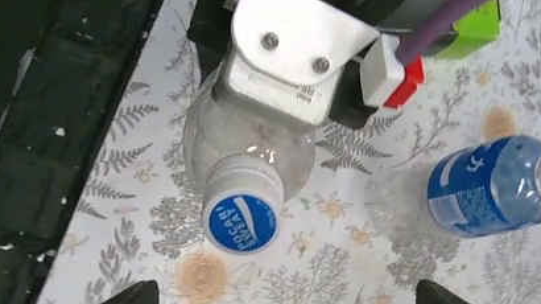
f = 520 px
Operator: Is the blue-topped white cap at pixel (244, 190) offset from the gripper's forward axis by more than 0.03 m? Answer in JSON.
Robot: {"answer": false}
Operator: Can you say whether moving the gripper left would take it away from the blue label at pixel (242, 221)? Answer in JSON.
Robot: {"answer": false}
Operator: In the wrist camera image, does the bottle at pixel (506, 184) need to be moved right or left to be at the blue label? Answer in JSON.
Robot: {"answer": "left"}
